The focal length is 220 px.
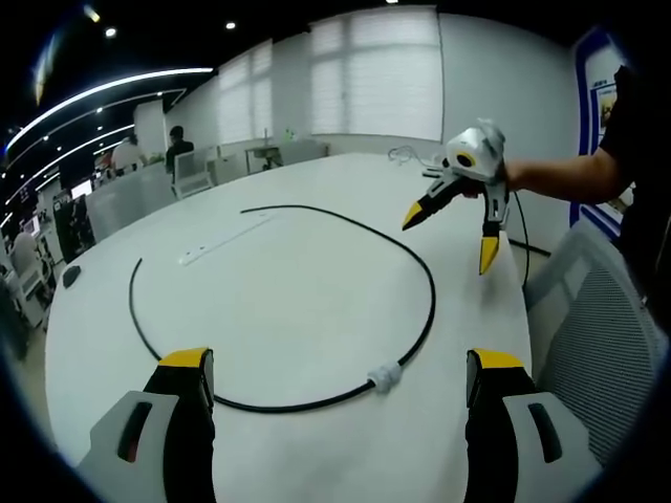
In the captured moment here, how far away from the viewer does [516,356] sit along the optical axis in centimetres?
18.3

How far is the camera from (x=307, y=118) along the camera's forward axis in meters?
2.504

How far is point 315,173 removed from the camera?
1048 mm

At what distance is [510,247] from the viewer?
40.8 cm

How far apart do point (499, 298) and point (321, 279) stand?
0.282 meters

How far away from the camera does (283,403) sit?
166 millimetres

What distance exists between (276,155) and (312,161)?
1.581 m

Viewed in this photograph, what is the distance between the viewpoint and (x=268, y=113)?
2.725 metres

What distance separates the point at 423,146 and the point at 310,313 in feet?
7.571

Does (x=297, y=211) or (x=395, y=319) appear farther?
(x=297, y=211)

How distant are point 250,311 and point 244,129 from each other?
3854 mm

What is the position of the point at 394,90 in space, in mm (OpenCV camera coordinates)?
(589, -1750, 1843)

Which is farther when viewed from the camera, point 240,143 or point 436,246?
point 240,143

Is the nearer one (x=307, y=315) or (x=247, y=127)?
(x=307, y=315)

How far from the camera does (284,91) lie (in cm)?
243.3

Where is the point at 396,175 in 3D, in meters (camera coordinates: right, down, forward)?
(0.281, -0.388, 1.016)

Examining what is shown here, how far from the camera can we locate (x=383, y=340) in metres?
0.232

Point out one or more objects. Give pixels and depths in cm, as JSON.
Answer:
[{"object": "gland", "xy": [384, 375], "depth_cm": 18.0}]
